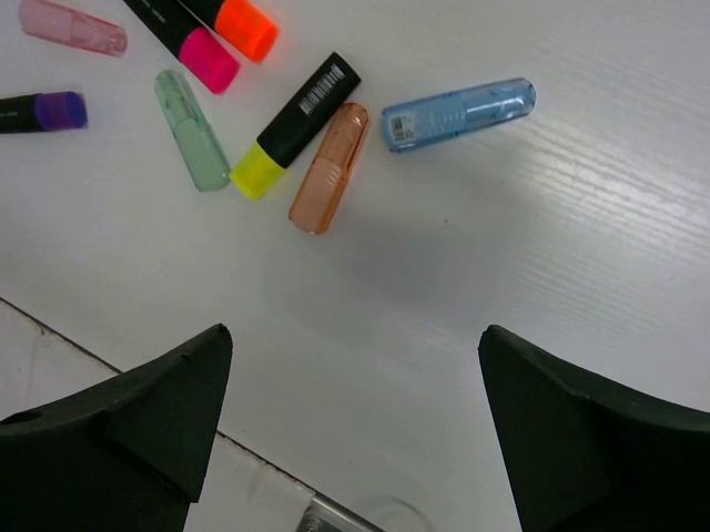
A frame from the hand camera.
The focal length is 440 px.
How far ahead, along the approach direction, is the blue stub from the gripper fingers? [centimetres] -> 14.0
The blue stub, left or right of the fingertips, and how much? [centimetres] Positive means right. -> 5.7
